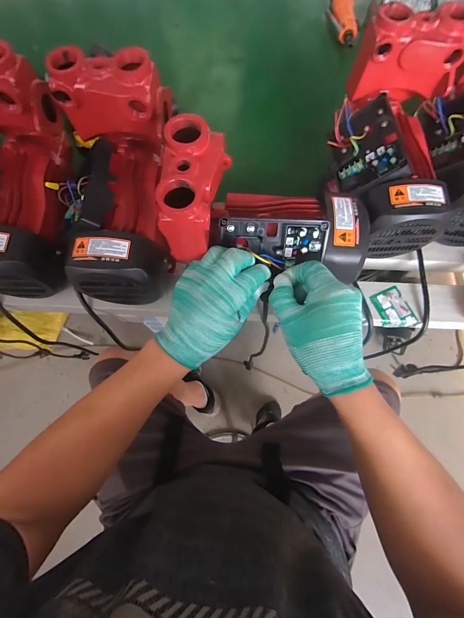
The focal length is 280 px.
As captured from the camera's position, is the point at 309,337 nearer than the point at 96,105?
Yes

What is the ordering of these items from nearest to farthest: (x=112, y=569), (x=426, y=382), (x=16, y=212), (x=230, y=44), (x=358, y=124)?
1. (x=112, y=569)
2. (x=16, y=212)
3. (x=358, y=124)
4. (x=230, y=44)
5. (x=426, y=382)

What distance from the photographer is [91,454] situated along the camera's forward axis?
29.7cm

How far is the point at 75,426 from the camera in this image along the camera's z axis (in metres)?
0.294

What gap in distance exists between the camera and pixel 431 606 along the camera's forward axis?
254mm

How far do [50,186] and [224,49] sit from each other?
49.5 cm

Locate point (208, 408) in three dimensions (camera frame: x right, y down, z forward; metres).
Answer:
(-0.082, 0.347, 0.983)

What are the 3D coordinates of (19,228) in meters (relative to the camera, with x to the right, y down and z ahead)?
(-0.265, -0.101, 0.352)

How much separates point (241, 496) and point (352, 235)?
0.346 meters

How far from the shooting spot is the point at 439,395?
1.076 metres

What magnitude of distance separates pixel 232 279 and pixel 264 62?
1.901 ft

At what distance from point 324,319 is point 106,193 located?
29.8cm

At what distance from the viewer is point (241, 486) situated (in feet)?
1.255

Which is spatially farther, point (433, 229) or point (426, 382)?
point (426, 382)

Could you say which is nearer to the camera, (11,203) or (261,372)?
(11,203)

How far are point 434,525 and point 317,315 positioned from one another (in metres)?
0.211

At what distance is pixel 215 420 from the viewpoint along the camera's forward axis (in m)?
1.106

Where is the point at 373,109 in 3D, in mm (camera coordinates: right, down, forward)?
(195, -275, 389)

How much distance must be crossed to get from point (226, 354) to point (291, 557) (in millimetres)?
909

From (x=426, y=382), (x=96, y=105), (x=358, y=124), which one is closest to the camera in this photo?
(x=96, y=105)

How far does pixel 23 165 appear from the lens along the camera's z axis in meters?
0.378

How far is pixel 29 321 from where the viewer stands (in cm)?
112.2

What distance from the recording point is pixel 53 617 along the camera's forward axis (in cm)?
18.7
